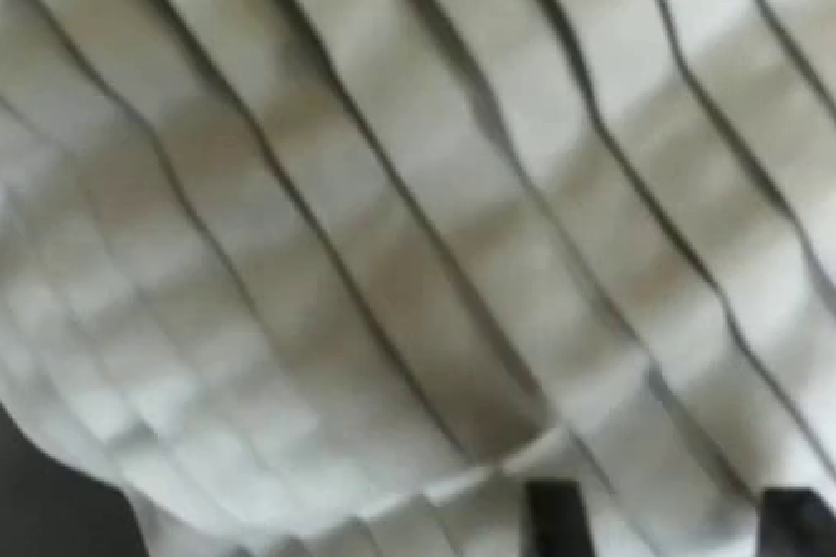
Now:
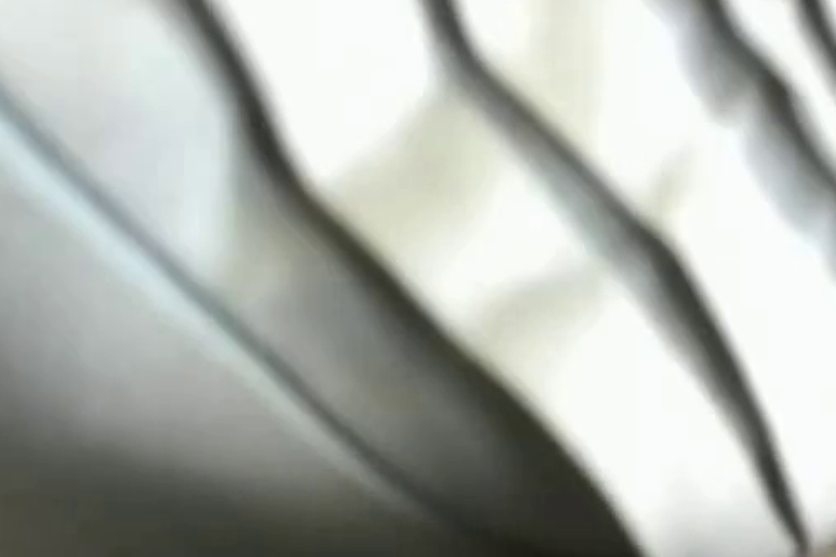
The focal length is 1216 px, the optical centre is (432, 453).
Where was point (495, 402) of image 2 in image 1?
moved
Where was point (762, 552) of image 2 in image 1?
moved
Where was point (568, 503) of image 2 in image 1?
moved
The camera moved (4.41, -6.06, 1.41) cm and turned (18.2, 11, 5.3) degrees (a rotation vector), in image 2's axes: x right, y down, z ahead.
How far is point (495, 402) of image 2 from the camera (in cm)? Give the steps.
Same point in image 1: it moved, so can't triangulate
Depth by eye ≈ 10.7 cm
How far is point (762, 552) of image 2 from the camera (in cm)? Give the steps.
Same point in image 1: it moved, so can't triangulate
Depth by eye ≈ 11.7 cm
